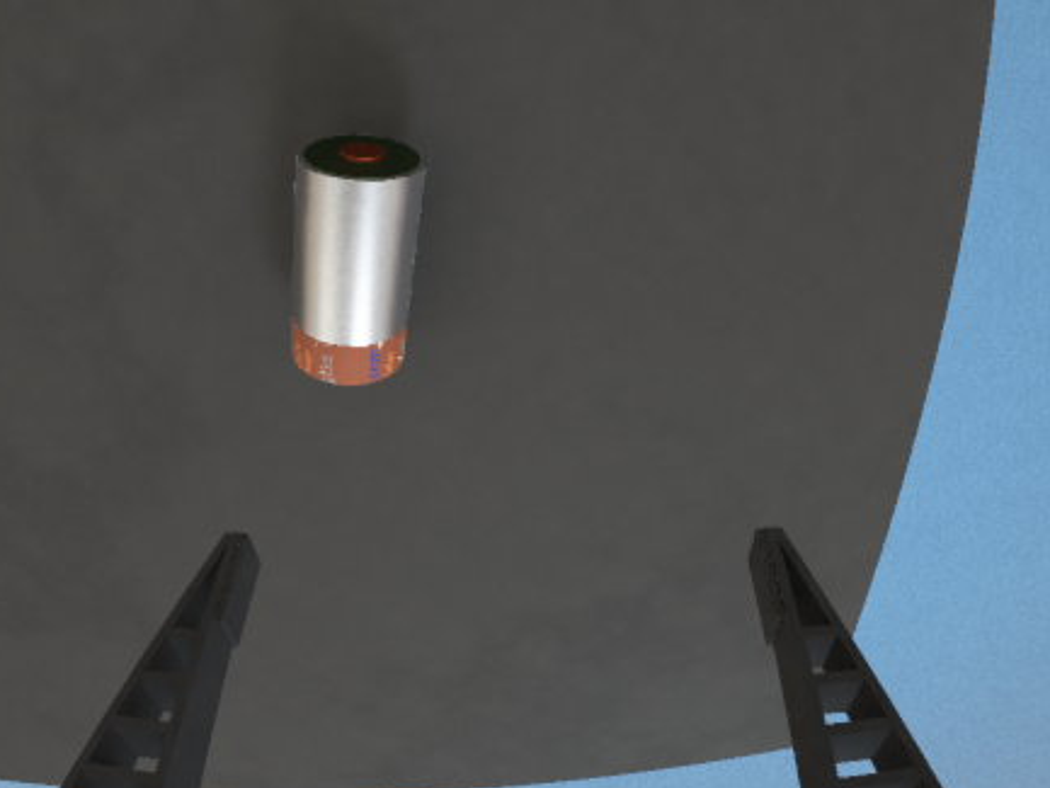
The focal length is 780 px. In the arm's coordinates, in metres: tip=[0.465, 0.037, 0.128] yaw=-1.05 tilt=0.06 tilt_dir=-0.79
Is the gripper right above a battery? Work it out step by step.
Battery: pixel (355, 255)
Where the gripper would land: (492, 272)
Offset right in the image ≈ -0.033 m
Offset up in the image ≈ 0.025 m
Image right, in the arm's axes = (cos(yaw), sin(yaw)) = (cos(-1.05), sin(-1.05)) = (0.498, -0.867)
Image up, in the arm's axes = (-sin(yaw), cos(yaw)) = (0.867, 0.498)
Move = offset right · image right + offset up · image up = -0.033 · (0.498, -0.867) + 0.025 · (0.867, 0.498) = (0.005, 0.041) m
Target = tip + move = (0.465, 0.037) + (0.005, 0.041) = (0.470, 0.078) m
Length of the move = √(0.005² + 0.041²) = 0.041 m
Lined up (within 0.02 m)? 0.041 ≥ 0.02, so no
